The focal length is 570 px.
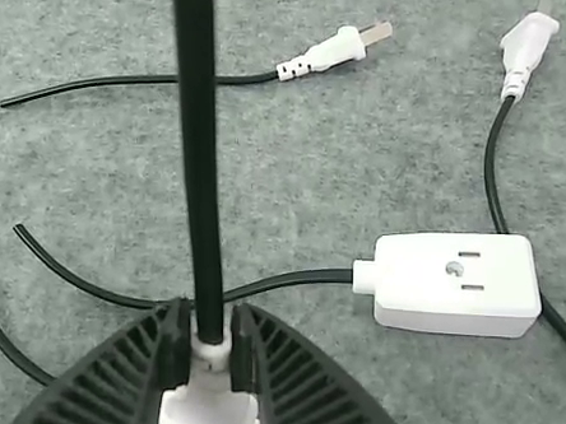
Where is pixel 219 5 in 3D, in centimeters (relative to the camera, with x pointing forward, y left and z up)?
(30.0, 3.3, 10.7)

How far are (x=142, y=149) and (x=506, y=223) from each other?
0.493 ft

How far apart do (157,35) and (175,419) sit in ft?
0.695

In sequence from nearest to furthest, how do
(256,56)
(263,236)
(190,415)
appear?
1. (190,415)
2. (263,236)
3. (256,56)

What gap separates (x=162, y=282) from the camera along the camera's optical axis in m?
0.209

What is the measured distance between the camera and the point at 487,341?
7.76 inches

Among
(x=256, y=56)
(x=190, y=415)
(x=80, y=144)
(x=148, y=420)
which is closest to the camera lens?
(x=148, y=420)

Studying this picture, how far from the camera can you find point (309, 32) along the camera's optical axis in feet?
0.942

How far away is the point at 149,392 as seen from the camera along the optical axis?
98mm

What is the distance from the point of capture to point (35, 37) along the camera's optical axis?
0.941 ft

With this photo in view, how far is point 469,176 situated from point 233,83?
11.1cm

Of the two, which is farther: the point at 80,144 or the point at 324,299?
the point at 80,144

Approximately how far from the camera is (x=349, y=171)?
0.782 ft

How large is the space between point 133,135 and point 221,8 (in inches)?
3.65

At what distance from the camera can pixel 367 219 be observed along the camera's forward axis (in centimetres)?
22.5

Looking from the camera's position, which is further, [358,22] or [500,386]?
[358,22]

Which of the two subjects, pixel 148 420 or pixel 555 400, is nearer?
pixel 148 420

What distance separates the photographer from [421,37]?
28.4 cm

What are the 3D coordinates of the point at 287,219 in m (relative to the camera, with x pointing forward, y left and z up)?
(0.225, -0.002, -0.003)

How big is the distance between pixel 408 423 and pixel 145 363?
0.109 metres

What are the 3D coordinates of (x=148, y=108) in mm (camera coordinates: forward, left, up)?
(259, 61, 47)

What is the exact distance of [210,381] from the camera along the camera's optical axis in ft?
0.411
